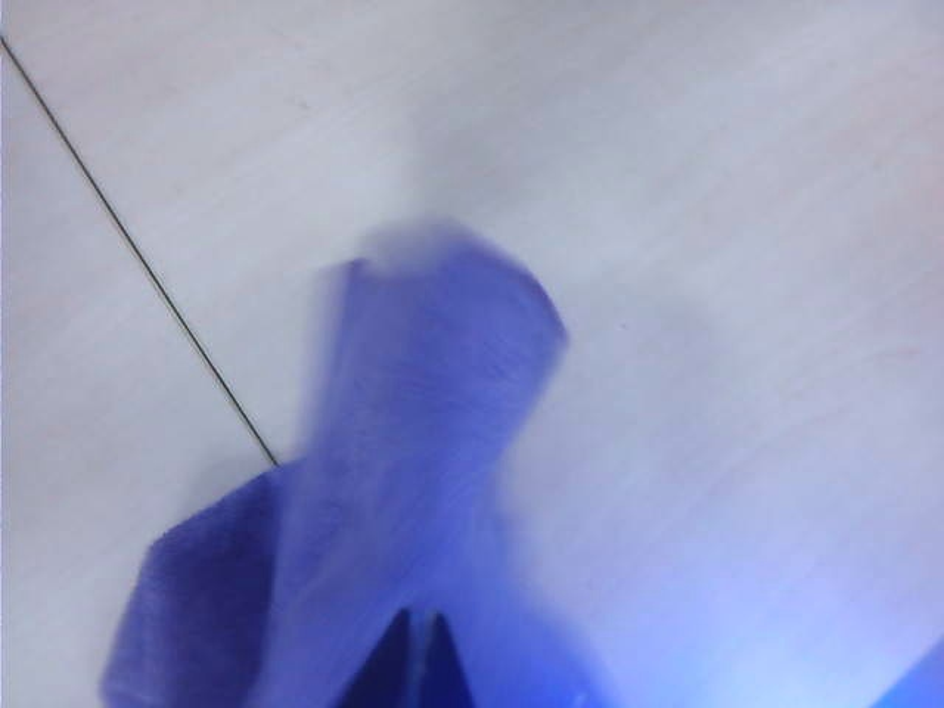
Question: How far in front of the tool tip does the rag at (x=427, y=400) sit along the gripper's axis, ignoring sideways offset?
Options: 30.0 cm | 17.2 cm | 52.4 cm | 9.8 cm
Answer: 17.2 cm

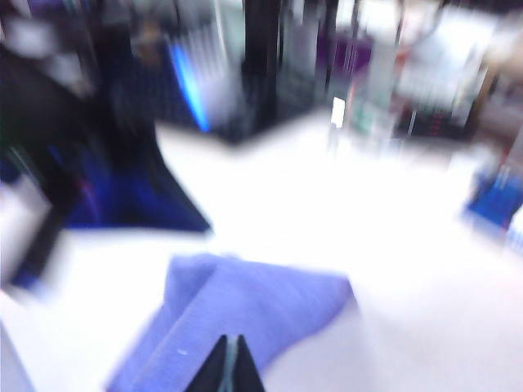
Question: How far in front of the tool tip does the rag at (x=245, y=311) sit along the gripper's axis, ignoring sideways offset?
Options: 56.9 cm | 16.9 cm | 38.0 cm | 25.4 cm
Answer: 16.9 cm

